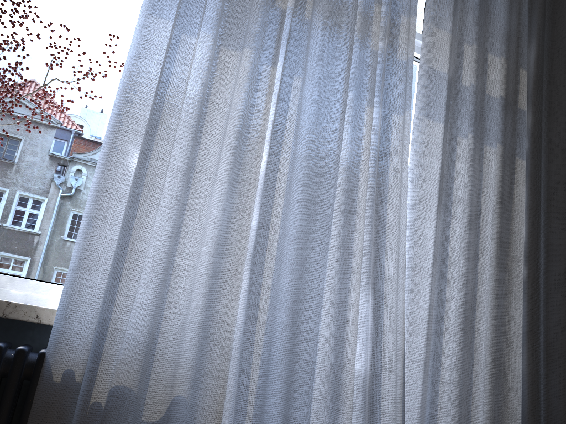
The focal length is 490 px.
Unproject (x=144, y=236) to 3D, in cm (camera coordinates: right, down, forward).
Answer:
(-32, 4, 114)

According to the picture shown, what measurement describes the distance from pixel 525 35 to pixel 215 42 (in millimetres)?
1179

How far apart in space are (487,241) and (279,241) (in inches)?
28.0

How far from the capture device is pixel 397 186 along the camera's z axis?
4.69 ft

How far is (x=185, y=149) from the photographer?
4.17 feet

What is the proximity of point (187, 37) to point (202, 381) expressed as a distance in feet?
2.84

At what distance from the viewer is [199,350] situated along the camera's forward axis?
1.17 m

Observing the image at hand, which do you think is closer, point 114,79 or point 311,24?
point 311,24

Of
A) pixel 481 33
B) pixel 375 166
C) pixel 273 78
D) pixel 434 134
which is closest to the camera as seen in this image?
pixel 273 78

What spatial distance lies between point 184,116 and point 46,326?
635 mm

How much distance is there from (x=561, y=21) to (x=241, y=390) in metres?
1.85

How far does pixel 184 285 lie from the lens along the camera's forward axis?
1.16 m

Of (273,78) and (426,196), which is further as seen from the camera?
(426,196)

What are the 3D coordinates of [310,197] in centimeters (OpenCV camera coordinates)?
(8, -6, 134)

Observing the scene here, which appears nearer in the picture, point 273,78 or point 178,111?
point 178,111

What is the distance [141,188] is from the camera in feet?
3.80

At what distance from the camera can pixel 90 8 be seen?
164 centimetres

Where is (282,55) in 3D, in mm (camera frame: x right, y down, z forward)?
(-1, -482, 1434)

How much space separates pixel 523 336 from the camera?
155 centimetres

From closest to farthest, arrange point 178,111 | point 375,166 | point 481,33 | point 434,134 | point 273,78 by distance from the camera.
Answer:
point 178,111, point 273,78, point 375,166, point 434,134, point 481,33

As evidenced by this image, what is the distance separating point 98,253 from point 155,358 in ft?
0.90

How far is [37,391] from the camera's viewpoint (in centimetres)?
106

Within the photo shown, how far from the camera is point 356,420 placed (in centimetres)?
129
